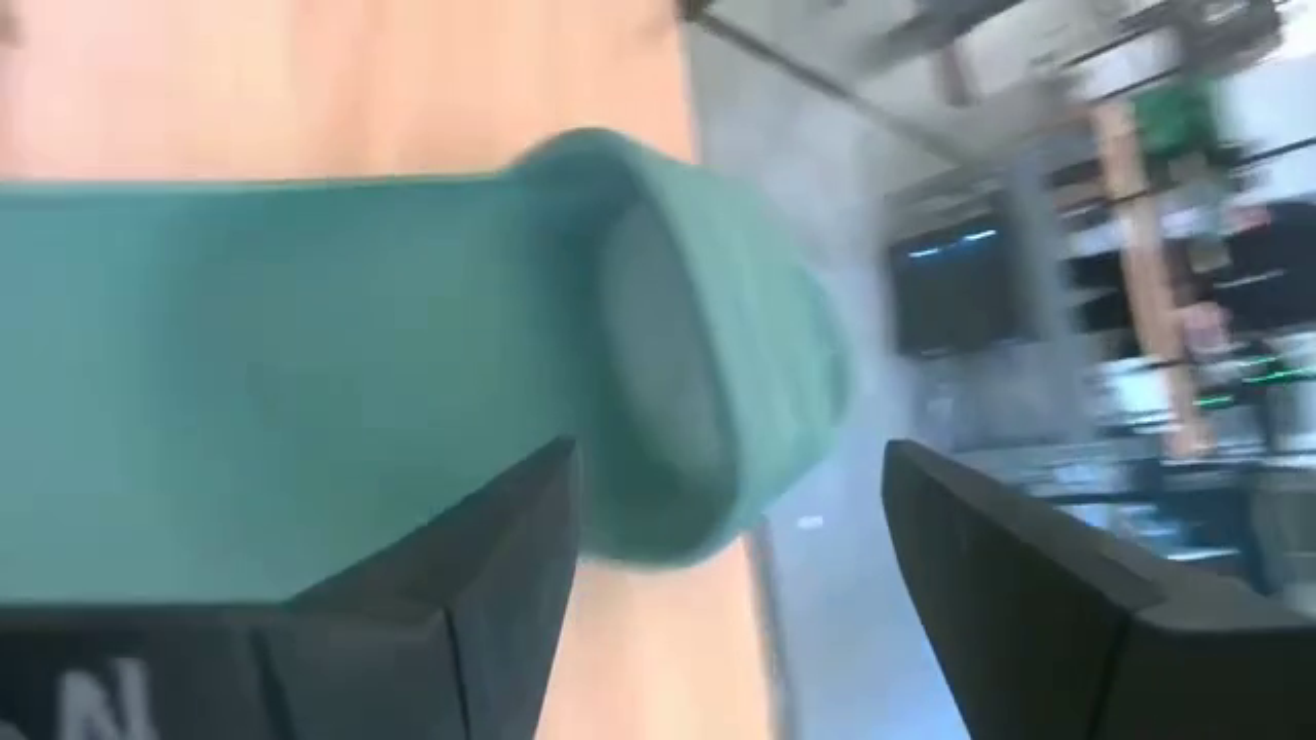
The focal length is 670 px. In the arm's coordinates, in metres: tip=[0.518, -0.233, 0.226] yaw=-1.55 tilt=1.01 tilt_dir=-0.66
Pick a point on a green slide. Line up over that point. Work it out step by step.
Green slide: at (299, 350)
Spot straight below the gripper: (468, 527)
Offset right in the picture ≈ -0.046 m
Offset up in the picture ≈ 0.033 m
Picture right, in the arm's axes = (cos(yaw), sin(yaw)) = (cos(-1.55), sin(-1.55)) = (0.021, -1.000)
Picture up, in the arm's axes = (-sin(yaw), cos(yaw)) = (1.000, 0.021)
Move = offset right × picture right + offset up × picture up = -0.046 × (0.021, -1.000) + 0.033 × (1.000, 0.021) = (0.032, 0.047) m
New position = tip + move = (0.518, -0.233) + (0.032, 0.047) = (0.550, -0.186) m
Distance to move = √(0.032² + 0.047²) = 0.057 m
Already lined up (within 0.02 m)? 0.057 ≥ 0.02, so no
